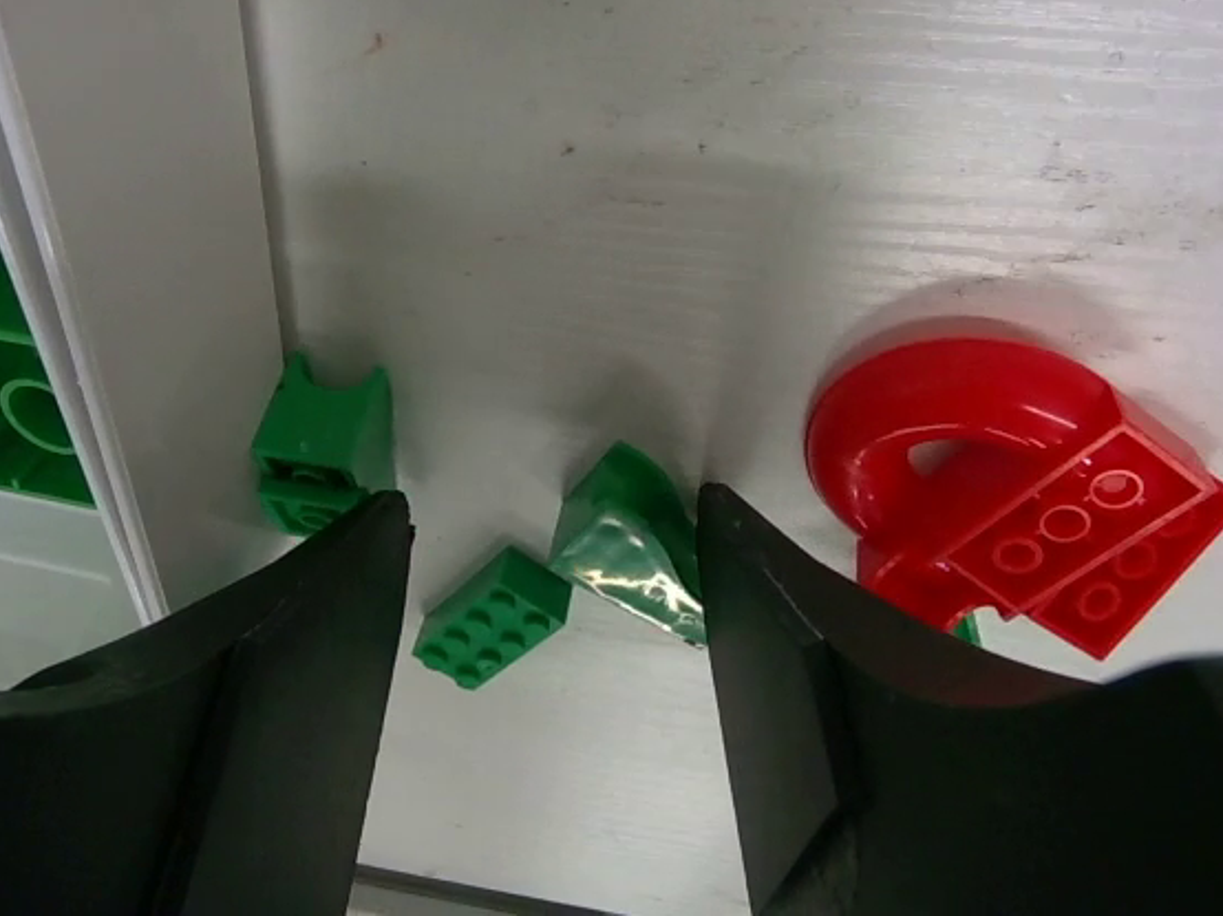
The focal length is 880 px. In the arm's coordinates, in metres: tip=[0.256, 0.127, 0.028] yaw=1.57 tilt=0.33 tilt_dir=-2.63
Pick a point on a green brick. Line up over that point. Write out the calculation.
Green brick: pixel (625, 535)
Where the gripper would land: (552, 505)
Gap right in the picture: about 0.014 m
Gap up in the picture: about 0.005 m (measured parallel to the ground, though from here the point appears below the landing spot)
Picture right, in the arm's axes = (cos(yaw), sin(yaw)) = (cos(1.57), sin(1.57)) = (0.001, 1.000)
Picture up, in the arm's axes = (-sin(yaw), cos(yaw)) = (-1.000, 0.001)
Move = gap right * picture right + gap up * picture up = 0.014 * (0.001, 1.000) + 0.005 * (-1.000, 0.001) = (-0.005, 0.014) m
Target = tip + move = (0.256, 0.127) + (-0.005, 0.014) = (0.251, 0.141) m
Distance to move = sqrt((-0.005)^2 + 0.014^2) = 0.015 m
Already lined up (within 0.02 m)? 0.015 < 0.02, so yes
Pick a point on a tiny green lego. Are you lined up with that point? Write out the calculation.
Tiny green lego: pixel (513, 605)
Where the gripper would land: (552, 505)
Gap right in the picture: about -0.007 m
Gap up in the picture: about -0.024 m
Picture right, in the arm's axes = (cos(yaw), sin(yaw)) = (cos(1.57), sin(1.57)) = (0.001, 1.000)
Picture up, in the arm's axes = (-sin(yaw), cos(yaw)) = (-1.000, 0.001)
Move = gap right * picture right + gap up * picture up = -0.007 * (0.001, 1.000) + (-0.024) * (-1.000, 0.001) = (0.024, -0.007) m
Target = tip + move = (0.256, 0.127) + (0.024, -0.007) = (0.280, 0.120) m
Distance to move = sqrt(0.024^2 + (-0.007)^2) = 0.025 m
Lined up (within 0.02 m)? 0.025 >= 0.02, so no
